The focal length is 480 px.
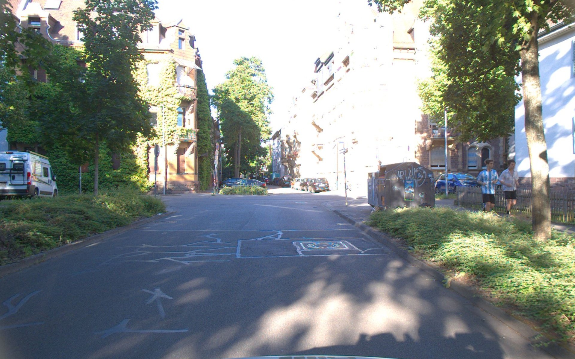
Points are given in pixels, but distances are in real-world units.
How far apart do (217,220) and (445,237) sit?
9767mm

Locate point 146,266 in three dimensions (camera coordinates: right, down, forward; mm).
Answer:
(-2563, 1503, 8510)

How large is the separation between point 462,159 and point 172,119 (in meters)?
26.1

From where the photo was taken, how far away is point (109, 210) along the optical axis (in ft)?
46.5

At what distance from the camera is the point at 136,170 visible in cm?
3970

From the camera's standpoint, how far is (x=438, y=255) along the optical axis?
801 centimetres

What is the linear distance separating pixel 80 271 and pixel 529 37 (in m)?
7.92

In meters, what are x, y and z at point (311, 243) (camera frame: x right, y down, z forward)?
(0.45, 1.48, 11.21)

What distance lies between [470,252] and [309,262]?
2856 mm

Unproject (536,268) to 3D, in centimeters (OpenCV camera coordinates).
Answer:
(286, 103, 567)

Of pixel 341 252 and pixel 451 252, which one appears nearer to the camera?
pixel 451 252

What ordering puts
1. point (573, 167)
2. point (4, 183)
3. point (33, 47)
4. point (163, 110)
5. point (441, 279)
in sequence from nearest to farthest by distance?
point (441, 279)
point (33, 47)
point (573, 167)
point (4, 183)
point (163, 110)

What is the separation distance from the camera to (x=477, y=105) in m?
11.1

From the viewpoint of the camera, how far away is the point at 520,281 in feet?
18.6

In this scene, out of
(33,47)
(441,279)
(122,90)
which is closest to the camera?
(441,279)

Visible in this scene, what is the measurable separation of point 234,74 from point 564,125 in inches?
2029

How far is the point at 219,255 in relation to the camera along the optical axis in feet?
31.3

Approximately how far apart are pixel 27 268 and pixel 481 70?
1001 cm

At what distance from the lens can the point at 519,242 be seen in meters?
6.93

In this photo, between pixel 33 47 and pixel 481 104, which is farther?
pixel 481 104

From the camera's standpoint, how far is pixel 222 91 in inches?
2566

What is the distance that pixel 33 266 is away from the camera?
865 centimetres

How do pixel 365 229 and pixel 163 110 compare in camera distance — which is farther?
pixel 163 110
